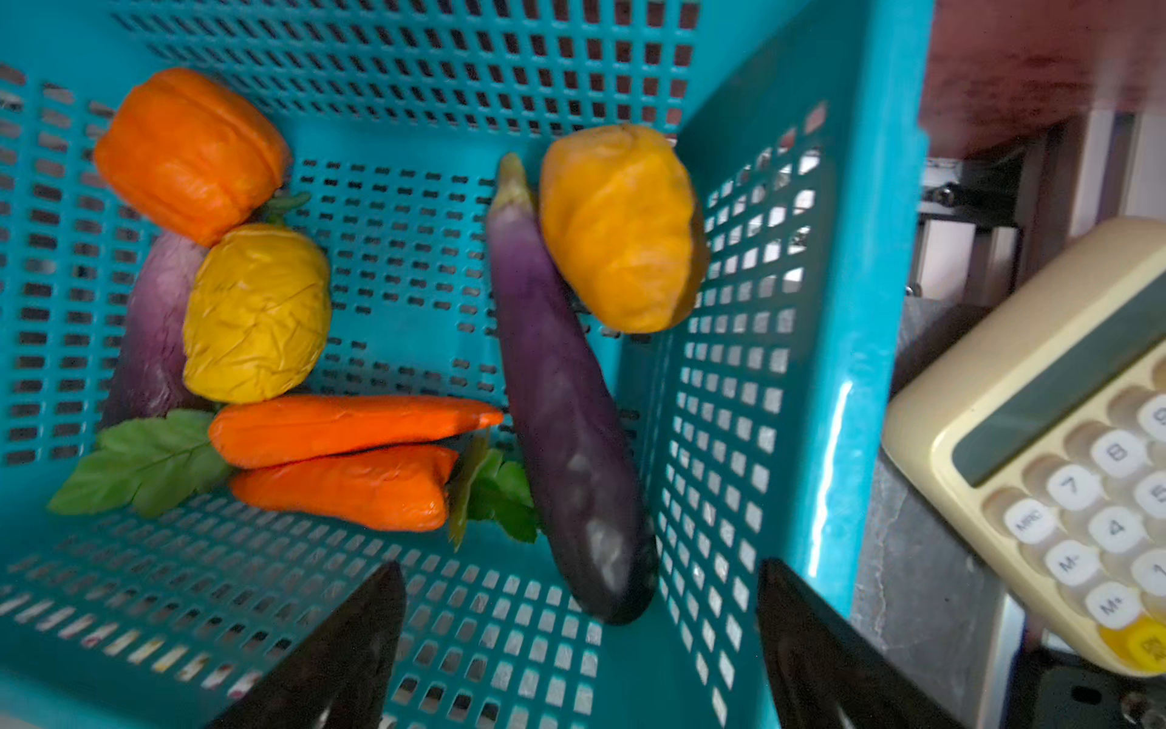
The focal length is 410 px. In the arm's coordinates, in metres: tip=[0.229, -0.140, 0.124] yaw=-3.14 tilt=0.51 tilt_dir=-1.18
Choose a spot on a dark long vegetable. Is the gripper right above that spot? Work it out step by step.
Dark long vegetable: at (585, 487)
Going straight down, the gripper lands at: (606, 491)
Error right in the image ≈ -0.009 m
Error up in the image ≈ 0.002 m
Image right, in the arm's axes = (cos(yaw), sin(yaw)) = (cos(-3.14), sin(-3.14)) = (-1.000, -0.002)
Image up, in the arm's axes = (-sin(yaw), cos(yaw)) = (0.002, -1.000)
Move = error right × image right + error up × image up = -0.009 × (-1.000, -0.002) + 0.002 × (0.002, -1.000) = (0.009, -0.002) m
Goal = tip + move = (0.229, -0.140) + (0.009, -0.002) = (0.238, -0.142) m
Length of the move = √(0.009² + (-0.002)²) = 0.009 m
Lined up (within 0.02 m)? 0.009 < 0.02, so yes
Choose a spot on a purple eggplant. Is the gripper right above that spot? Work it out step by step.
Purple eggplant: at (147, 390)
Going straight down, the gripper lands at: (606, 491)
Error right in the image ≈ -0.231 m
Error up in the image ≈ 0.033 m
Image right, in the arm's axes = (cos(yaw), sin(yaw)) = (cos(-3.14), sin(-3.14)) = (-1.000, -0.002)
Image up, in the arm's axes = (-sin(yaw), cos(yaw)) = (0.002, -1.000)
Move = error right × image right + error up × image up = -0.231 × (-1.000, -0.002) + 0.033 × (0.002, -1.000) = (0.231, -0.033) m
Goal = tip + move = (0.229, -0.140) + (0.231, -0.033) = (0.460, -0.173) m
Length of the move = √(0.231² + (-0.033)²) = 0.233 m
Lined up (within 0.02 m)? 0.233 ≥ 0.02, so no
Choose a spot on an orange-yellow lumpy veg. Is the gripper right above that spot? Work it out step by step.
Orange-yellow lumpy veg: at (617, 198)
Going straight down, the gripper lands at: (606, 491)
Error right in the image ≈ 0.005 m
Error up in the image ≈ 0.105 m
Image right, in the arm's axes = (cos(yaw), sin(yaw)) = (cos(-3.14), sin(-3.14)) = (-1.000, -0.002)
Image up, in the arm's axes = (-sin(yaw), cos(yaw)) = (0.002, -1.000)
Move = error right × image right + error up × image up = 0.005 × (-1.000, -0.002) + 0.105 × (0.002, -1.000) = (-0.005, -0.105) m
Goal = tip + move = (0.229, -0.140) + (-0.005, -0.105) = (0.224, -0.245) m
Length of the move = √((-0.005)² + (-0.105)²) = 0.105 m
Lined up (within 0.02 m)? 0.105 ≥ 0.02, so no
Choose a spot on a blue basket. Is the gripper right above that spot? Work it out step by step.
Blue basket: at (152, 613)
Going straight down, the gripper lands at: (606, 491)
Error right in the image ≈ -0.175 m
Error up in the image ≈ -0.045 m
Image right, in the arm's axes = (cos(yaw), sin(yaw)) = (cos(-3.14), sin(-3.14)) = (-1.000, -0.002)
Image up, in the arm's axes = (-sin(yaw), cos(yaw)) = (0.002, -1.000)
Move = error right × image right + error up × image up = -0.175 × (-1.000, -0.002) + (-0.045) × (0.002, -1.000) = (0.175, 0.045) m
Goal = tip + move = (0.229, -0.140) + (0.175, 0.045) = (0.404, -0.095) m
Length of the move = √(0.175² + 0.045²) = 0.181 m
Lined up (within 0.02 m)? 0.181 ≥ 0.02, so no
